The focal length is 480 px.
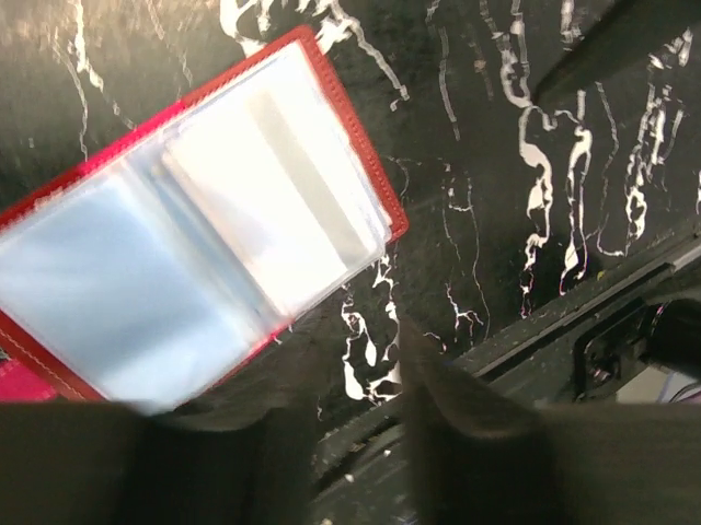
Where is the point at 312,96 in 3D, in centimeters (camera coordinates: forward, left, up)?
(18.9, 1.5, 6.6)

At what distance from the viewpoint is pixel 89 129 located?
16.6cm

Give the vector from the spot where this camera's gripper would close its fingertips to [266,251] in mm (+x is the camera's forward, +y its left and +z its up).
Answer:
(48, 37, 24)

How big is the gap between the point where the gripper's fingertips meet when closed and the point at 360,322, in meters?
0.096

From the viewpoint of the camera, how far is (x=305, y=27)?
0.191 m

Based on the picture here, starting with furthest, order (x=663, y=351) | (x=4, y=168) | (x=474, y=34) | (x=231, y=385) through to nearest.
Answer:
1. (x=663, y=351)
2. (x=474, y=34)
3. (x=4, y=168)
4. (x=231, y=385)

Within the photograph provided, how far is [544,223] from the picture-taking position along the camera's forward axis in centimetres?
29.6

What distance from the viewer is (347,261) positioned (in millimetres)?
216

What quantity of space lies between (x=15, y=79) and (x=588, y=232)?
1.055ft

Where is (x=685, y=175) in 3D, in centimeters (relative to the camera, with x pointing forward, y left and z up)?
(36.6, -26.7, 6.9)

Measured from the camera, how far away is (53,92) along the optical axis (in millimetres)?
158

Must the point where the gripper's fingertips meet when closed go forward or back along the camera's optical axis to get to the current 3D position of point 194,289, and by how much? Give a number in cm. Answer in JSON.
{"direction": "forward", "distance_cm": 3.8}

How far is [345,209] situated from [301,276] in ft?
0.114

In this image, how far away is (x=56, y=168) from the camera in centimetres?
16.4

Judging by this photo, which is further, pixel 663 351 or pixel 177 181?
pixel 663 351

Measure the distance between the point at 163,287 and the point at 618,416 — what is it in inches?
6.84

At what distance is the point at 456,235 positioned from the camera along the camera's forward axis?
26.2 cm

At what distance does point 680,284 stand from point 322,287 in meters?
0.139

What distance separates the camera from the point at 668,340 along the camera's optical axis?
368 millimetres

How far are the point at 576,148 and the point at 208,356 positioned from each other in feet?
0.816

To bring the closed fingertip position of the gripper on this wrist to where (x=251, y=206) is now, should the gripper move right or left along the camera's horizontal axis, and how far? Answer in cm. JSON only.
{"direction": "left", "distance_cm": 4.2}

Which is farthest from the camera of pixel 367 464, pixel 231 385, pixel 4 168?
pixel 367 464

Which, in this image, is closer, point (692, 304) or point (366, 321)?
point (366, 321)

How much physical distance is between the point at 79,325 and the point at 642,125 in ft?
1.169

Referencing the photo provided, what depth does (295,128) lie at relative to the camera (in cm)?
18.8

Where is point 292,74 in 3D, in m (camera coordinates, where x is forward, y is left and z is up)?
(0.182, 0.022, 0.072)

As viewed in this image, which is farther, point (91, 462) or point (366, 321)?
point (366, 321)
